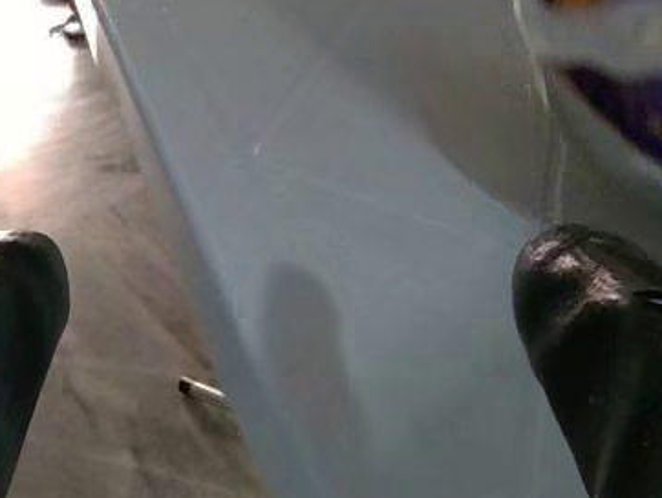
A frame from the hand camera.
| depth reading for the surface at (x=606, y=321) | 8 cm |
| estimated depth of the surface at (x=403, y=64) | 34 cm |
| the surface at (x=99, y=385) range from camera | 105 cm |
